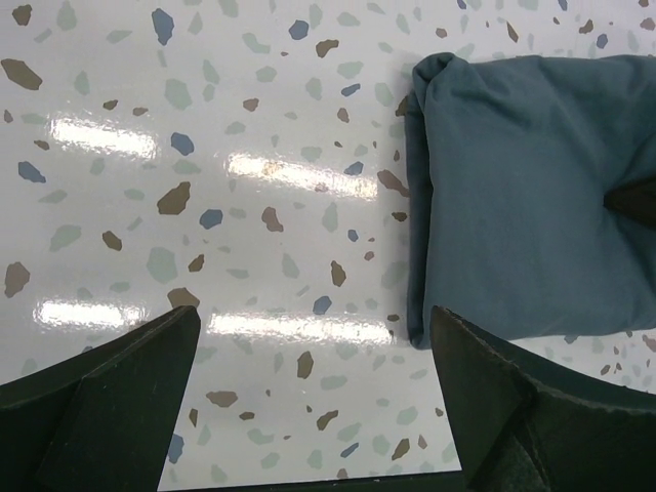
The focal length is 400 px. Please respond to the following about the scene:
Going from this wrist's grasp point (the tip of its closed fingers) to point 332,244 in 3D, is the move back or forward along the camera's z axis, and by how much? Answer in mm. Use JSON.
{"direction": "forward", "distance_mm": 146}

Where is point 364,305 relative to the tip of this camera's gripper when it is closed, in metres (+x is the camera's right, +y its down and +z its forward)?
(0.031, 0.019, 0.158)

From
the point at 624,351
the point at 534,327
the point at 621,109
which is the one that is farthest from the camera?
the point at 624,351

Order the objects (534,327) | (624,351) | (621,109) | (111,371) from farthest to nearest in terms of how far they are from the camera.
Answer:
(624,351) → (621,109) → (534,327) → (111,371)

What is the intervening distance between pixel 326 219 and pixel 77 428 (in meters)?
0.227

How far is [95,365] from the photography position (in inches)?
3.50

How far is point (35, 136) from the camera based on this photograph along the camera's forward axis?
230mm

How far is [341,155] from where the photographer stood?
293mm

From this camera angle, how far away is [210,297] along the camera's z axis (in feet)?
0.881

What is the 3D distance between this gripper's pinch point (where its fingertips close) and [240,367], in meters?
0.153

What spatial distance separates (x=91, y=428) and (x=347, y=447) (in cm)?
26.2

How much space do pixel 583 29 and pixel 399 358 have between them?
341mm

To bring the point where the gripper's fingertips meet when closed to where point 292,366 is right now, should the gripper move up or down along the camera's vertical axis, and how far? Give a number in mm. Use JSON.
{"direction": "down", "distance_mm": 61}

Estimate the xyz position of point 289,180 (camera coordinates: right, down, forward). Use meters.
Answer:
(-0.032, -0.048, 0.281)

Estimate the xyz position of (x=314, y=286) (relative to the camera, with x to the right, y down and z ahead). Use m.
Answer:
(-0.015, 0.027, 0.292)

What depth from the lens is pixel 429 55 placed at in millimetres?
295

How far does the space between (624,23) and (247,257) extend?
416 millimetres

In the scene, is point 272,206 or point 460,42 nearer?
point 272,206

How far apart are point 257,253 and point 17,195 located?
14.3cm

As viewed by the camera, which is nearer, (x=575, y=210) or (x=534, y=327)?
(x=534, y=327)

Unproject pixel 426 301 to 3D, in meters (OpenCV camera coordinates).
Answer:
(0.067, 0.038, 0.290)

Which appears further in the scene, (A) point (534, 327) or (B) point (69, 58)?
(A) point (534, 327)

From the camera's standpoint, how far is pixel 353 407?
0.308m

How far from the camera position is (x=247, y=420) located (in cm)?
28.1

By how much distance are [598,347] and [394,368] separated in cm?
22.7

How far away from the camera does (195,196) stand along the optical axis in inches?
10.29

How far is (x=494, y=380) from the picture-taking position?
9.1 cm
